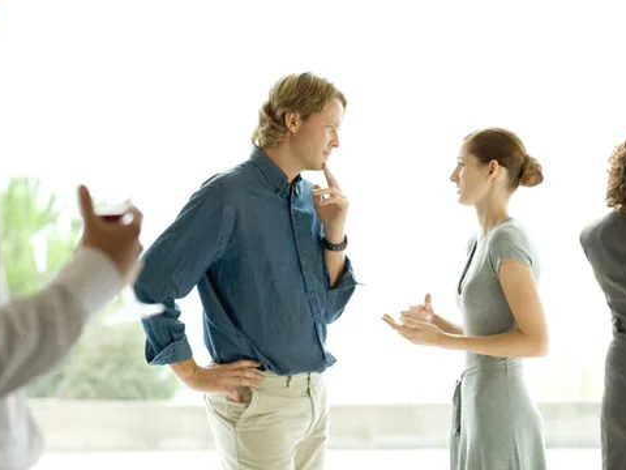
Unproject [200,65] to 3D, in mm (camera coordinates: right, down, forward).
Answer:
(-554, -830, 4427)

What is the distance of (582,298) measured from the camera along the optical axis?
15.0 feet

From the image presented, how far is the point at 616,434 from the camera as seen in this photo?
8.95 ft

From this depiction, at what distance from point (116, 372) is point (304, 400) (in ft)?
9.25

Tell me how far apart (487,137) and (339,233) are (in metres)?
0.58

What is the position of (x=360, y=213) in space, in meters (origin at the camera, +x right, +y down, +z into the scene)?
(0.24, -0.11, 4.53)

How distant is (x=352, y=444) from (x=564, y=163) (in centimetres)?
178

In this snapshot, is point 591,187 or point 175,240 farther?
point 591,187

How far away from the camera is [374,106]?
173 inches

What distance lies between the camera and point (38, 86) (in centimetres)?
450

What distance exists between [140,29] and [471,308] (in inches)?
102

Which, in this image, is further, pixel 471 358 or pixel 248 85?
pixel 248 85

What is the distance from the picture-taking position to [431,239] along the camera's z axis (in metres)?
4.55

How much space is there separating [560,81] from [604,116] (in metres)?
0.28

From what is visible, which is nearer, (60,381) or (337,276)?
(337,276)

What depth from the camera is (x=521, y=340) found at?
7.76ft

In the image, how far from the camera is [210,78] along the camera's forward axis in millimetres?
4434

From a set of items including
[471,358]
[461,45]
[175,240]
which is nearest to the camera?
[175,240]

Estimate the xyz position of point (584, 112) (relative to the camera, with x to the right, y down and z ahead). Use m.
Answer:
(1.33, -0.60, 4.40)

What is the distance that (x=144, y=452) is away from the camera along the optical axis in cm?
479

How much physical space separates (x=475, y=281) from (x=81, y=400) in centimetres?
299

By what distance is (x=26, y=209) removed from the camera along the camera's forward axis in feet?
15.4

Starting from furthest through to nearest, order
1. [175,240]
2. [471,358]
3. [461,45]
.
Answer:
[461,45], [471,358], [175,240]
